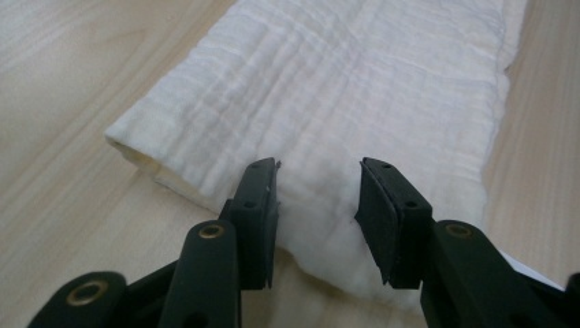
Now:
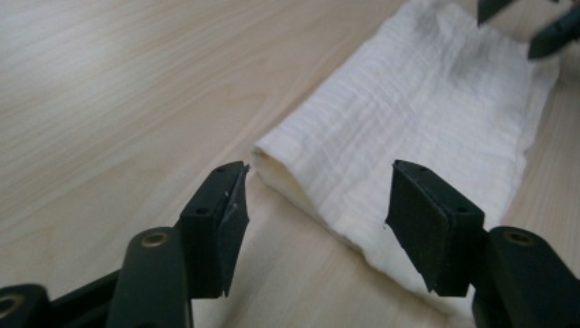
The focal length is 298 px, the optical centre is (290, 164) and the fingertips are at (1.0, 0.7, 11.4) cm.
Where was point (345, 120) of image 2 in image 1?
[252, 69]
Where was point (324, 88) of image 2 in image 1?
[220, 23]
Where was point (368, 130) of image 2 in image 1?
[290, 77]
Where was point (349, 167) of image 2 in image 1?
[266, 137]
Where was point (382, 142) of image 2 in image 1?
[313, 91]
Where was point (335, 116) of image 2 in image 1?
[236, 66]
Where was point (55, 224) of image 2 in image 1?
out of view
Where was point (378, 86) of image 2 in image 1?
[300, 9]
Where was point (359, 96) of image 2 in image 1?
[271, 28]
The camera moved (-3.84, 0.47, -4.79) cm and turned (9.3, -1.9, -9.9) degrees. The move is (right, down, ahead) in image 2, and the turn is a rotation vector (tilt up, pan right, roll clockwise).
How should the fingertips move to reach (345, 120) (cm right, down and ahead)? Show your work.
In image 1: (252, 69)
Lens distortion: small
Corrected for the turn = (252, 69) rotated by (-9.3, 1.9, 9.9) degrees = (275, 116)
Disparity in x = 275 - 345 = -70 px
Pixels from centre = 275 - 290 = -15 px
Depth = (focal length × move right - pixels from centre × move ahead) / disparity = (298 × (-3.84) - (-15) × (-4.79)) / (-70) = (-1144.32 - 71.85) / (-70) = -1216.17 / (-70) = 17.4 cm
Right of the camera = (x - centre x) × depth / focal length = (345 - 290) × 17.4 / 298 = 3.2 cm
Down from the camera = (y - centre y) × depth / focal length = (120 - 164) × 17.4 / 298 = -2.6 cm
Offset = (right, down, depth) - fingertips = (3.2, -2.6, 17.4) - (1.0, 0.7, 11.4) = (2.2, -3.3, 6.0) cm
Is that point where the fingertips would close? no
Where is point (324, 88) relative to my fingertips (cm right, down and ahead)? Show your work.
In image 1: (220, 23)
Lens distortion: small
Corrected for the turn = (220, 23) rotated by (-9.3, 1.9, 9.9) degrees = (254, 71)
Disparity in x = 254 - 324 = -70 px
Pixels from centre = 254 - 290 = -36 px
Depth = (focal length × move right - pixels from centre × move ahead) / disparity = (298 × (-3.84) - (-36) × (-4.79)) / (-70) = (-1144.32 - 172.44) / (-70) = -1316.76 / (-70) = 18.8 cm
Right of the camera = (x - centre x) × depth / focal length = (324 - 290) × 18.8 / 298 = 2.1 cm
Down from the camera = (y - centre y) × depth / focal length = (88 - 164) × 18.8 / 298 = -4.8 cm
Offset = (right, down, depth) - fingertips = (2.1, -4.8, 18.8) - (1.0, 0.7, 11.4) = (1.1, -5.5, 7.4) cm
Is that point where the fingertips would close? no
